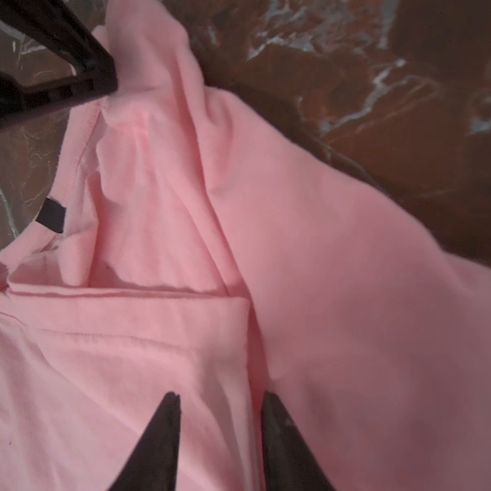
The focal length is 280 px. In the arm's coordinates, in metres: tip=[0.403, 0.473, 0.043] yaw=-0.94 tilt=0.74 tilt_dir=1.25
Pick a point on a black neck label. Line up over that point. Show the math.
Black neck label: at (51, 215)
Where the gripper would land: (229, 392)
Offset right in the picture ~ -0.122 m
Offset up in the picture ~ 0.078 m
Picture right, in the arm's axes = (cos(yaw), sin(yaw)) = (cos(-0.94), sin(-0.94)) = (0.590, -0.808)
Picture up, in the arm's axes = (-sin(yaw), cos(yaw)) = (0.808, 0.590)
Move = offset right * picture right + offset up * picture up = -0.122 * (0.590, -0.808) + 0.078 * (0.808, 0.590) = (-0.009, 0.145) m
New position = tip + move = (0.403, 0.473) + (-0.009, 0.145) = (0.394, 0.618) m
Distance to move = sqrt((-0.009)**2 + 0.145**2) = 0.145 m
Lined up before the move (within 0.02 m)? 0.145 >= 0.02, so no
